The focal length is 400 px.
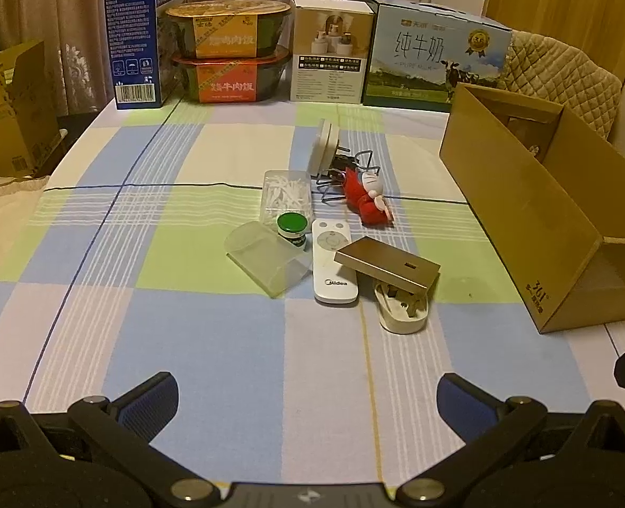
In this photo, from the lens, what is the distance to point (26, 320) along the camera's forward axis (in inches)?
12.40

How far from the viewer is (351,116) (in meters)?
0.657

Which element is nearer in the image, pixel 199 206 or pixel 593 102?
pixel 199 206

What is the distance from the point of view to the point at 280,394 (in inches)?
11.63

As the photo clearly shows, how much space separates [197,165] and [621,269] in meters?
0.521

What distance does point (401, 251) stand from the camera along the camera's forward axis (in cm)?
40.4

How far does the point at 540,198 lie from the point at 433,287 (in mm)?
146

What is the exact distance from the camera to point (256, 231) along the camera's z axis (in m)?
0.425

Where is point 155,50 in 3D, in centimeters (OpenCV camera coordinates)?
(-26.0, -34.5, 56.5)

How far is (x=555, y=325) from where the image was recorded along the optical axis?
349 mm

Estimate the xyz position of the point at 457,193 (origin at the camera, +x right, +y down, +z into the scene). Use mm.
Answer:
(200, -85, 523)

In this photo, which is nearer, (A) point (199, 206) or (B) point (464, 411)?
(B) point (464, 411)

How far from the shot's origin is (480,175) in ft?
1.539

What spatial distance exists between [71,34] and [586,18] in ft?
6.155

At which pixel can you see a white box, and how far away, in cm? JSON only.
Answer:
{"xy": [331, 49], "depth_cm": 62.1}

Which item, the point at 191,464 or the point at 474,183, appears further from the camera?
the point at 474,183

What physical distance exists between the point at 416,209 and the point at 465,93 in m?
0.182

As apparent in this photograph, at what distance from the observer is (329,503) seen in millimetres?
55
